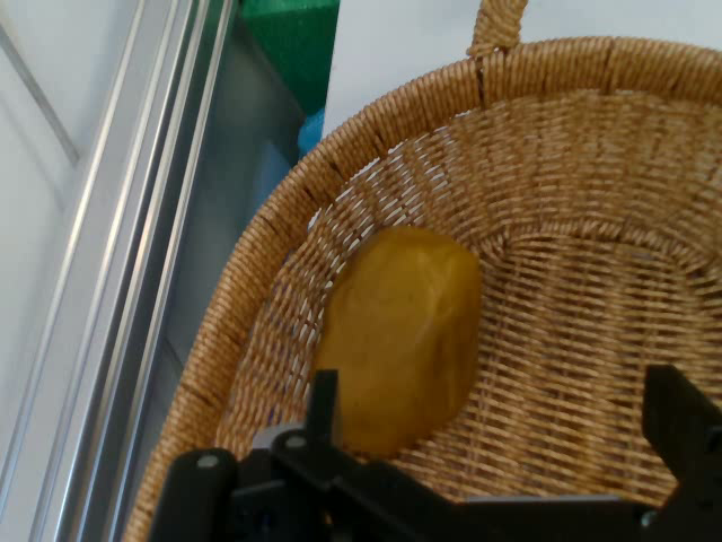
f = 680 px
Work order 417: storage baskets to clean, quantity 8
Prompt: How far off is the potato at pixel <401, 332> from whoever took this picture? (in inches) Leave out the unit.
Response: 9.9

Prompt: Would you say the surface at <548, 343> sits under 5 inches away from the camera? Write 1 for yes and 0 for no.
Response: 0

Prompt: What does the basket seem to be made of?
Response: It seems to be made of woven wicker or a similar fibre.

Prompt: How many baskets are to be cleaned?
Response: The work order lists 8 baskets to be cleaned.

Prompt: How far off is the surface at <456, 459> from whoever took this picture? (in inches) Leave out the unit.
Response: 11.0

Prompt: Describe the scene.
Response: A brownish-yellow, rounded lump sits in a tan woven basket, with black gripper parts in the foreground. Silvery metal rails run along the left side. Behind the basket are a white surface and some green and blue items.

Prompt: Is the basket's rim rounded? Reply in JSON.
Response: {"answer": "yes"}

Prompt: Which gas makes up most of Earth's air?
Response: Nitrogen makes up most of Earth's air.

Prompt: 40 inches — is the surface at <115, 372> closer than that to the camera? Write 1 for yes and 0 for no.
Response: 1

